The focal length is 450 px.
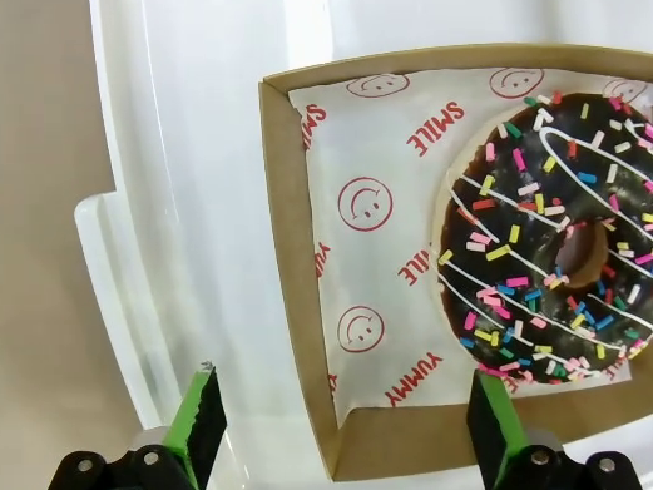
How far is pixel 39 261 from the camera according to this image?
0.166 meters

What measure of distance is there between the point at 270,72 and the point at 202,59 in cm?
2.3

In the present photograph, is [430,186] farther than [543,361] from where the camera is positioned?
Yes

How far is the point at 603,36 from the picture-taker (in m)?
0.130

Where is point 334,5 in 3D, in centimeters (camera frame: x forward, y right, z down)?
(13.1, 0.2, -7.6)

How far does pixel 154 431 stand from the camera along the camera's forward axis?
111 millimetres

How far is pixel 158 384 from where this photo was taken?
0.154 metres

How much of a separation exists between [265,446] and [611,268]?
0.150 m

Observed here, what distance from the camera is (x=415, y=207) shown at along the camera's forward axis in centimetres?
14.9

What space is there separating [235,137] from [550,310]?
111 millimetres

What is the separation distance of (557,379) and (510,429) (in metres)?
0.039

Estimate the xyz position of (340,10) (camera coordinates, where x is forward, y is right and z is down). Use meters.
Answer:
(0.132, 0.004, -0.075)

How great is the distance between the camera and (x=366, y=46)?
0.443 ft

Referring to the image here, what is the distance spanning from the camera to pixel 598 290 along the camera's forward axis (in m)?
0.124

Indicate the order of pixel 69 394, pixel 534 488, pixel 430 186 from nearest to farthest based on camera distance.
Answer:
1. pixel 534 488
2. pixel 430 186
3. pixel 69 394

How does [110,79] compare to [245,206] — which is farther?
[245,206]

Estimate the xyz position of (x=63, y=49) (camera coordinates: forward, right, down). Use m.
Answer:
(0.142, -0.100, -0.075)

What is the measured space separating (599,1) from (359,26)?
3.55 inches

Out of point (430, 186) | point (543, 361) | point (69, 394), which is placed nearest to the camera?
point (543, 361)

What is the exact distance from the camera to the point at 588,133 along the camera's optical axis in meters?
0.106

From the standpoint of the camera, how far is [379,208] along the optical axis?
149 millimetres

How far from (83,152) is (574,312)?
0.178 meters

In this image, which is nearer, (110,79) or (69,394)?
(110,79)
